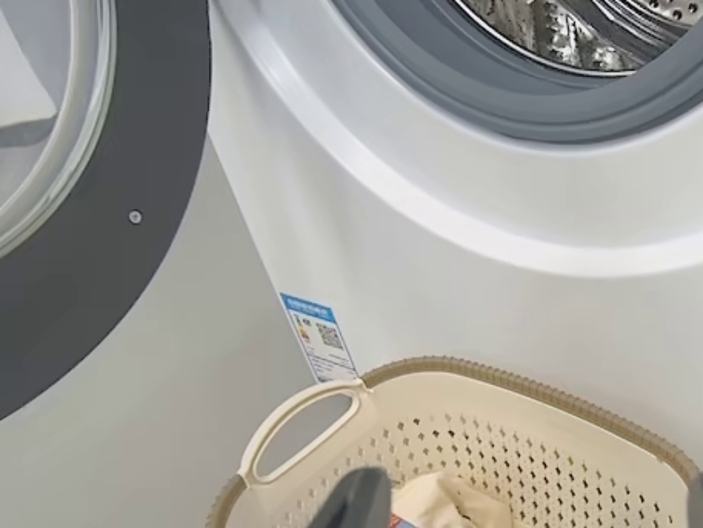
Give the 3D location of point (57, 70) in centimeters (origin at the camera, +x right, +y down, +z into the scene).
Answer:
(-15.6, -10.4, 47.3)

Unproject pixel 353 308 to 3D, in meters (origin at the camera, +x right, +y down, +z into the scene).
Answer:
(0.002, 0.037, 0.644)

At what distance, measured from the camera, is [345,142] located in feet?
1.80

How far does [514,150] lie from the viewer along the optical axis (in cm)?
46.1

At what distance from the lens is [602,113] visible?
40.4 cm

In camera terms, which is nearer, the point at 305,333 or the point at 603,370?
the point at 603,370

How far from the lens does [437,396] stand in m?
0.56

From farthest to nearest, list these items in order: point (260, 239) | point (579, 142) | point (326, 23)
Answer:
1. point (260, 239)
2. point (326, 23)
3. point (579, 142)

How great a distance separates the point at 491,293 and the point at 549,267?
0.192ft

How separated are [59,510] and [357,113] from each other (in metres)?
0.46

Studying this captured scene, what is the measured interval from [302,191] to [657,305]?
28.3cm

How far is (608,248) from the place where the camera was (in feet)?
1.46

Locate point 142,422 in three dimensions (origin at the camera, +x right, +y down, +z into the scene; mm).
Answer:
(-205, 160, 804)

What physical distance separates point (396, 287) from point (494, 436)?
0.442 feet

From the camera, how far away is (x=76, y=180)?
19.42 inches

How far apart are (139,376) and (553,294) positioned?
546 mm

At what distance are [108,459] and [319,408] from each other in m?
0.31

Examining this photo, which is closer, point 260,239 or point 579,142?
point 579,142

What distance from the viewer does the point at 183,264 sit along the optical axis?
107.0 cm

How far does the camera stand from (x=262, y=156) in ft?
1.99

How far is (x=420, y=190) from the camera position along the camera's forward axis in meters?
0.53

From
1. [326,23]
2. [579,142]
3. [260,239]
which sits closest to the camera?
[579,142]

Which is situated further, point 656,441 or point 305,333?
point 305,333
